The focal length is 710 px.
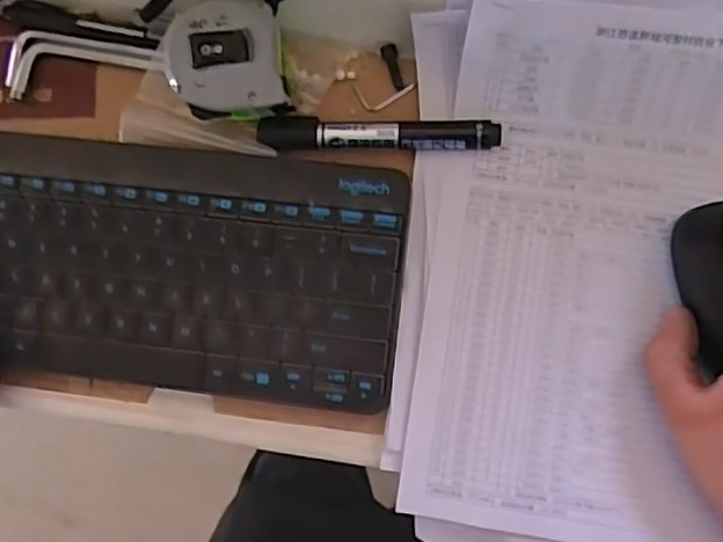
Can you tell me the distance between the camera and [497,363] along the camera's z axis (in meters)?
0.392

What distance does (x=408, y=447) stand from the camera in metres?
0.392

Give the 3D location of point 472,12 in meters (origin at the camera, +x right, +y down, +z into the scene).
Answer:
(0.059, -0.139, 0.379)

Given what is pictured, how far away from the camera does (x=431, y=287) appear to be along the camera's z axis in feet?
1.312

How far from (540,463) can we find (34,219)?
0.321m

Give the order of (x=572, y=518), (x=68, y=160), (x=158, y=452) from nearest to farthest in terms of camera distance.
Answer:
(x=572, y=518), (x=68, y=160), (x=158, y=452)

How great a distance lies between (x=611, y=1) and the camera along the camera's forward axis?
36.4 cm

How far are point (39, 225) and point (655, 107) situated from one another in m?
0.358

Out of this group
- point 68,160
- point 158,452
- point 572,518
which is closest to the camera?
point 572,518

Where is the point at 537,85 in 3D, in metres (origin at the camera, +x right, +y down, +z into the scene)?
(0.099, -0.104, 0.396)

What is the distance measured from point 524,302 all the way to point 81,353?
10.03 inches

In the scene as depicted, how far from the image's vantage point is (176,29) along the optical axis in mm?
398

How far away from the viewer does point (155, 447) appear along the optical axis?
1377 mm

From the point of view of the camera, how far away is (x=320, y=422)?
0.400 metres

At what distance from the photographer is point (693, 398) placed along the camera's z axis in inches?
13.88

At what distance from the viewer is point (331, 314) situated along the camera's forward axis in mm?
394

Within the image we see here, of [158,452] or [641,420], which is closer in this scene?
[641,420]

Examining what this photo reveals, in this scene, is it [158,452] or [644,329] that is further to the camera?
[158,452]

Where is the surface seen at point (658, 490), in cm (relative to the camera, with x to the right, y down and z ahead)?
(16.1, 11.9, 38.2)

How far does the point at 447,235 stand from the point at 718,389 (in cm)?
15.9

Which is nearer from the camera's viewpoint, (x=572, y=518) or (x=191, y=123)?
(x=572, y=518)

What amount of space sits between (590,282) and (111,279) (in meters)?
0.272

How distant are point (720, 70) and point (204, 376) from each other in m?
0.328
